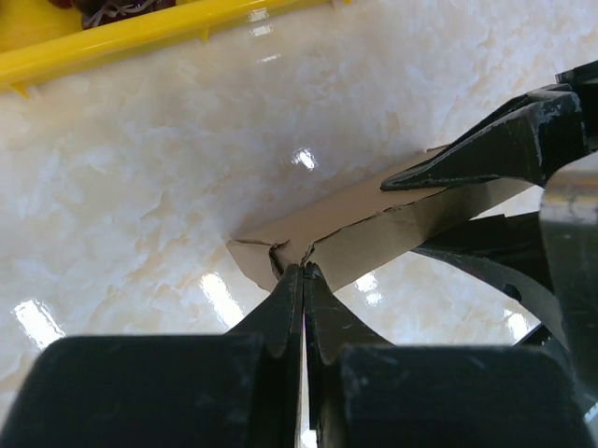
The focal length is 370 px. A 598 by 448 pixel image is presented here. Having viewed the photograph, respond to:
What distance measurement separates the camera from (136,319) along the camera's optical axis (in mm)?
276

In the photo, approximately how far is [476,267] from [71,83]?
28.2cm

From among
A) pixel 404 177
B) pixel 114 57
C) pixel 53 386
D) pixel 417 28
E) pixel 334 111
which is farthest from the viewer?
pixel 417 28

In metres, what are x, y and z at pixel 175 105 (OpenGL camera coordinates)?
(-0.097, 0.090, -0.276)

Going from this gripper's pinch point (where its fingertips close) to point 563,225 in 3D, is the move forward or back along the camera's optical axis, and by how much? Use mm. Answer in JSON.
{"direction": "back", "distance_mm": 96}

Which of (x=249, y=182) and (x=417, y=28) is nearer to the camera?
(x=249, y=182)

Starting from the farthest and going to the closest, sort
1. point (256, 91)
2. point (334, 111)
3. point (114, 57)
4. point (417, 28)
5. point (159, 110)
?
point (417, 28) → point (334, 111) → point (256, 91) → point (159, 110) → point (114, 57)

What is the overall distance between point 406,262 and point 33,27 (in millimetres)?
342

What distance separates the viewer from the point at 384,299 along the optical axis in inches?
13.46

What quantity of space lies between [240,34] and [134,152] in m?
0.12

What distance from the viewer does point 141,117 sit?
0.882ft

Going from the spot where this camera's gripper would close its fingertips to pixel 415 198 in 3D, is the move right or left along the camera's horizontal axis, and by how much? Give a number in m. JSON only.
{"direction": "right", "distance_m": 0.051}

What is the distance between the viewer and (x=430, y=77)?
1.128 ft

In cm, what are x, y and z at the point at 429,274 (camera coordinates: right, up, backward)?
(12.3, -4.9, -35.6)

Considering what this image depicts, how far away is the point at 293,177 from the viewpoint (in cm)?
30.8

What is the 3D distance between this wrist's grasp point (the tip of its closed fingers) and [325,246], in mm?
13

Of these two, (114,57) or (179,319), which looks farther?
(179,319)

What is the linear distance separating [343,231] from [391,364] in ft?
0.41

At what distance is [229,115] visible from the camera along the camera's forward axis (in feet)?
0.95

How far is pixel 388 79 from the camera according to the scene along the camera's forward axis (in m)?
0.33

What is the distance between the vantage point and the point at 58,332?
0.852 ft

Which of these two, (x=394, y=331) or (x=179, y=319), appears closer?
(x=179, y=319)

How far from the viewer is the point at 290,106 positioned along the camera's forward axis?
11.94 inches

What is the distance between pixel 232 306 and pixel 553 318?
23.1cm

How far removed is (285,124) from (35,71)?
169mm

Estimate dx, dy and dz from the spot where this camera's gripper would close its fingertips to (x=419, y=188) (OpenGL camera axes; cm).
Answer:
(5.5, 3.7, -2.7)

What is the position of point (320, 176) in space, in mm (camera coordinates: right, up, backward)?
(15, 41, -315)
